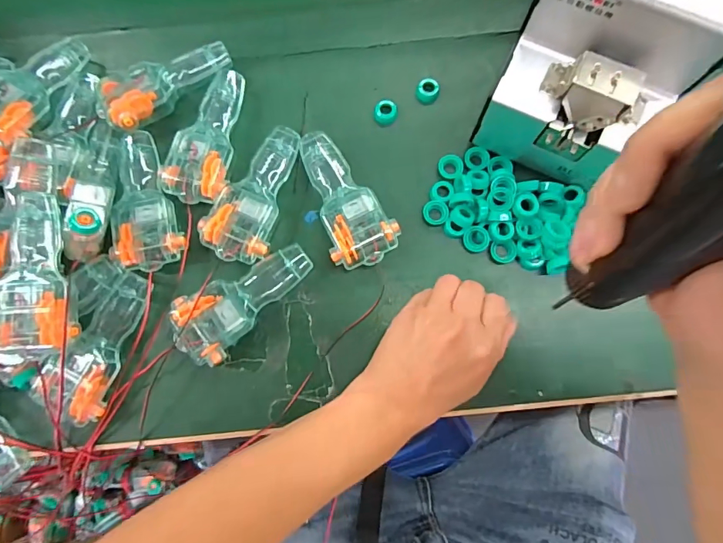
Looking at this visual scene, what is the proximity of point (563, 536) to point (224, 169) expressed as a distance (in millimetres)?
499

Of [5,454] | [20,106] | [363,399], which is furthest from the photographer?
[20,106]

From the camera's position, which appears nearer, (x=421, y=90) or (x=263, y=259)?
(x=263, y=259)

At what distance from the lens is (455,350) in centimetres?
30.3

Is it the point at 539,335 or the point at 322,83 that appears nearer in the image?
the point at 539,335

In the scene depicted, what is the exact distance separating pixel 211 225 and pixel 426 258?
0.616 feet

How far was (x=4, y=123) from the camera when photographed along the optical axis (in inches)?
14.34

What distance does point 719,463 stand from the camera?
0.232m

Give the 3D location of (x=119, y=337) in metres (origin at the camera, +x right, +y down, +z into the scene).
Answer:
(-0.201, 0.055, 0.361)

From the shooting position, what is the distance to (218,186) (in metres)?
0.382

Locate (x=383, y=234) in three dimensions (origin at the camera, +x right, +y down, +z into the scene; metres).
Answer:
(0.018, -0.031, 0.366)

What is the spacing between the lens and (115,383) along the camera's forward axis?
1.158ft

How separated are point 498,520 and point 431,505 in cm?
7.3

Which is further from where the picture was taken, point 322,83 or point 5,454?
point 322,83

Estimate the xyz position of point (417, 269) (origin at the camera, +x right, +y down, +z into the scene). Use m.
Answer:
(0.050, -0.002, 0.388)

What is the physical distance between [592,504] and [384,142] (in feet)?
1.427

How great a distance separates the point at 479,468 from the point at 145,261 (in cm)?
43.1

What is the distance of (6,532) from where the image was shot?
77.5 centimetres

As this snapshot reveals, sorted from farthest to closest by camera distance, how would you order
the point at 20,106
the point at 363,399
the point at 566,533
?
the point at 566,533, the point at 20,106, the point at 363,399

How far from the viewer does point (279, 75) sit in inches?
16.67

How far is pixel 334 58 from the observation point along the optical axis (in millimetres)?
429

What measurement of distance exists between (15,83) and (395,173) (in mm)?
339

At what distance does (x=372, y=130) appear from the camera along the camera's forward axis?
0.417 meters
